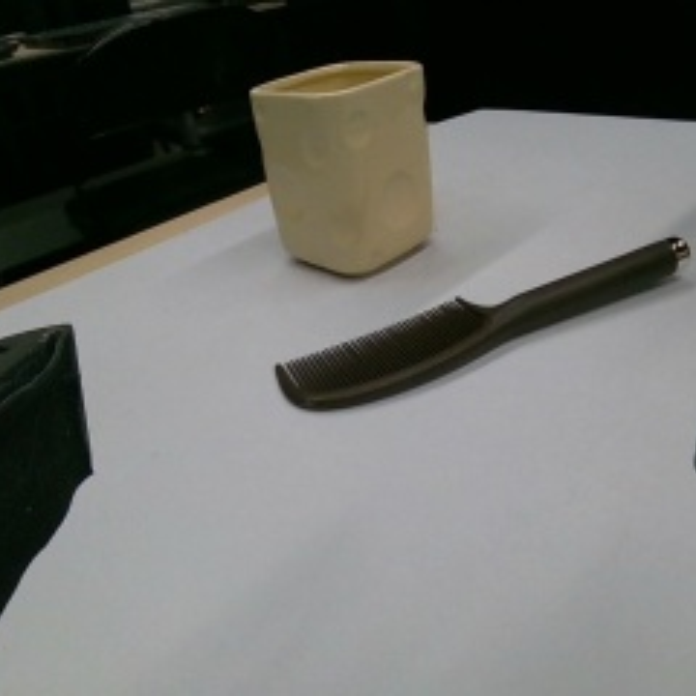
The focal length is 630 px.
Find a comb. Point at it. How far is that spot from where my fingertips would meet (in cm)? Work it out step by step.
Where the fingertips would meet: at (404, 359), depth ≈ 11.2 cm
Comb: at (459, 329), depth ≈ 30.9 cm
Forward = object depth - fingertip depth = 30.9 - 11.2 = 19.7 cm
Right of the fingertips ≈ 4.5 cm
Down from the fingertips ≈ -1.2 cm
Total distance = √(forward² + right² + down²) = √(19.7² + 4.5² + (-1.2)²) = 20.2 cm
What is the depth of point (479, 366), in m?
0.294
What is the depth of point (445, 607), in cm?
19.1
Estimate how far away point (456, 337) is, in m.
0.303
